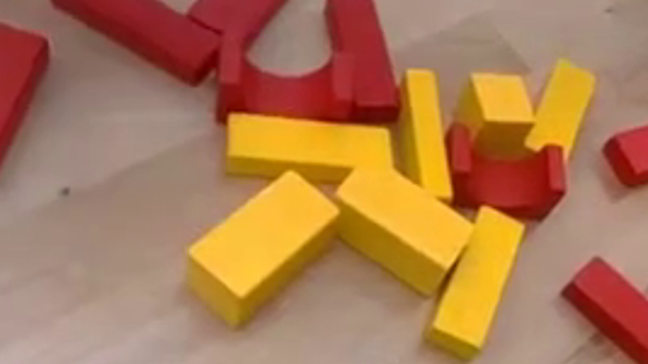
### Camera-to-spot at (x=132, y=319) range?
The camera sees the spot at (x=132, y=319) at a depth of 33.6 cm.

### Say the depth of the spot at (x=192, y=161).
The spot at (x=192, y=161) is at a depth of 38.3 cm.

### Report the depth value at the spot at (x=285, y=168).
From the lens, the spot at (x=285, y=168) is about 37.8 cm away.

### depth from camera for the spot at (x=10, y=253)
The spot at (x=10, y=253) sits 34.4 cm from the camera.

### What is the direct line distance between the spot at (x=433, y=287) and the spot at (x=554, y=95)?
From the spot at (x=433, y=287) to the spot at (x=554, y=95) it is 14.8 cm.

